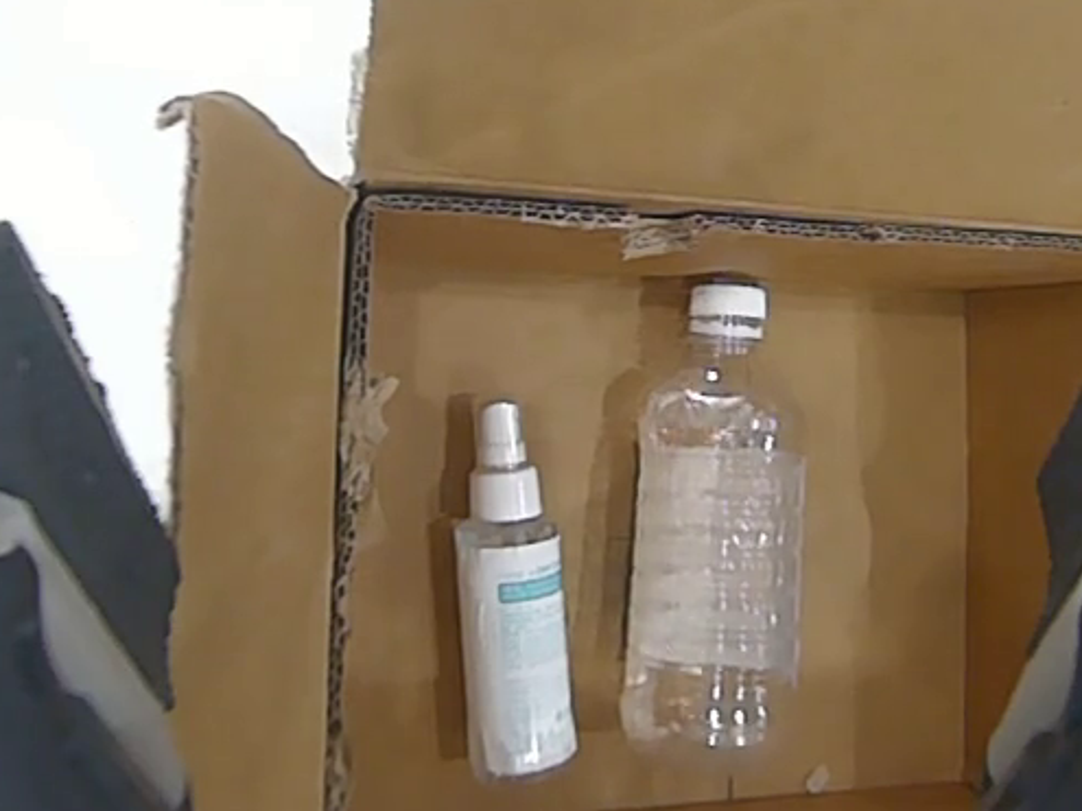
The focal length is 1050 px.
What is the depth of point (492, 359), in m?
0.421
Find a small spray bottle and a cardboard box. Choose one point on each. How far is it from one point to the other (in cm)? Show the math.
Small spray bottle: pixel (512, 560), depth ~ 38.1 cm
Cardboard box: pixel (969, 79), depth ~ 25.4 cm
Gap in the image plane ~ 19.4 cm
Depth gap = 38.1 - 25.4 = 12.7 cm
Straight-line distance = sqrt(gap in the image plane**2 + depth gap**2) = sqrt(19.4**2 + 12.7**2) = 23.2 cm
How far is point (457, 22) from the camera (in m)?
0.221
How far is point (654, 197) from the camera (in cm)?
27.7
